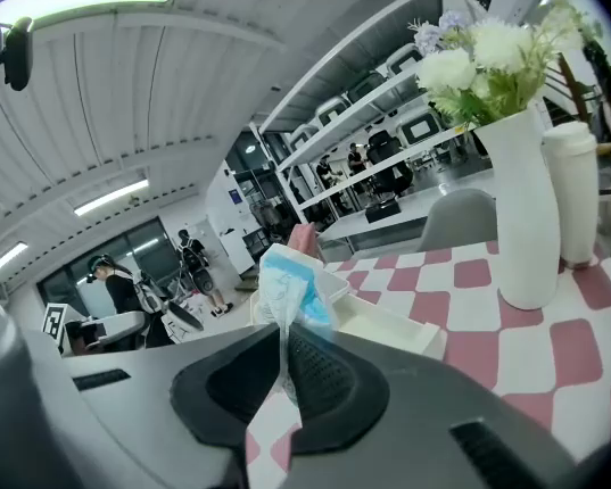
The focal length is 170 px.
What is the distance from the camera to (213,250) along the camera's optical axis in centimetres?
375.5

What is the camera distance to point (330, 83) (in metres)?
1.175

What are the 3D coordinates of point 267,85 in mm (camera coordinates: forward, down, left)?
(1756, -2127, 443)

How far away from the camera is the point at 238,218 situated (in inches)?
190.60

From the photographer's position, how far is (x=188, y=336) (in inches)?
103.33

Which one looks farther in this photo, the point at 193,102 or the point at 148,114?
the point at 193,102

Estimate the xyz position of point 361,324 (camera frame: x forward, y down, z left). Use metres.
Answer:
(0.291, 0.143, -0.102)

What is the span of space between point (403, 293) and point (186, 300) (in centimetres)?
429.2

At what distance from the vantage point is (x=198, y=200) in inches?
161.23

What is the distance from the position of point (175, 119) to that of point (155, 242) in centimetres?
317.7

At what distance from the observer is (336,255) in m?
2.400

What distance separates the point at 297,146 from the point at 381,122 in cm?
85.8

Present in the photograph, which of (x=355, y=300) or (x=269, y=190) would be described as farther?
(x=269, y=190)

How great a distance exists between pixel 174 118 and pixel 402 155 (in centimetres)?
272.2

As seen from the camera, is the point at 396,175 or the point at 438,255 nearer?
the point at 438,255

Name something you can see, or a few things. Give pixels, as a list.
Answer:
- white cup (572, 189)

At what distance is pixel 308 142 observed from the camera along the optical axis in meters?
1.264

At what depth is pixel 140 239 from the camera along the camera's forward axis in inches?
123.85
